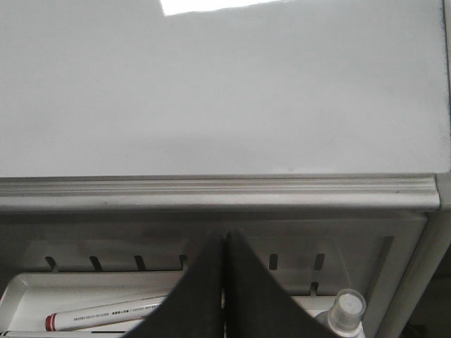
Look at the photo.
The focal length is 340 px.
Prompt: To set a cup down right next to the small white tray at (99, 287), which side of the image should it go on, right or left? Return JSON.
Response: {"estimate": "left"}

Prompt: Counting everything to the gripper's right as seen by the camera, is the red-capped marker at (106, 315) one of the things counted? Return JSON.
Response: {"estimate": "no"}

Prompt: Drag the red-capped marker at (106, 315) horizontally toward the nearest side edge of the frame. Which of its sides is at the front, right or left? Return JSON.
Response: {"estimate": "left"}

